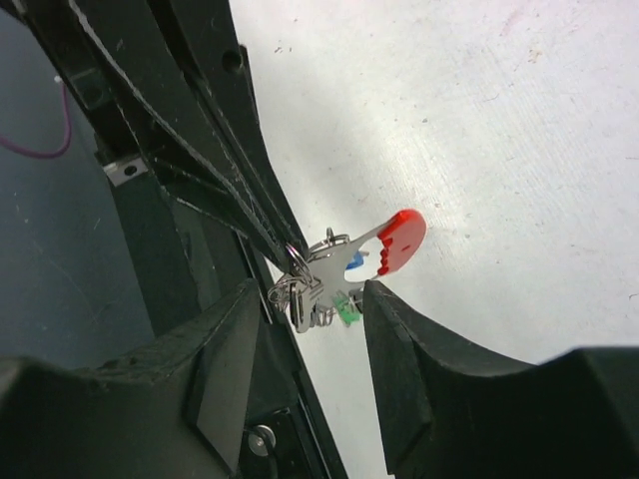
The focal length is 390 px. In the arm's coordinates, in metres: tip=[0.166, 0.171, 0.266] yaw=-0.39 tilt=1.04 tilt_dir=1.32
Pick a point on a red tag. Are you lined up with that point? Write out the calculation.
Red tag: pixel (402, 237)
Going straight down, the gripper lands at: (325, 289)
Offset right in the image: about 0.034 m
Offset up in the image: about 0.029 m
Image right, in the arm's axes = (cos(yaw), sin(yaw)) = (cos(-0.39), sin(-0.39)) = (0.925, -0.380)
Image up, in the arm's axes = (-sin(yaw), cos(yaw)) = (0.380, 0.925)
Move = offset right * image right + offset up * image up = 0.034 * (0.925, -0.380) + 0.029 * (0.380, 0.925) = (0.042, 0.014) m
Goal = tip + move = (0.166, 0.171) + (0.042, 0.014) = (0.208, 0.185) m
Length of the move = sqrt(0.042^2 + 0.014^2) = 0.044 m
Lined up (within 0.02 m)? 0.044 >= 0.02, so no
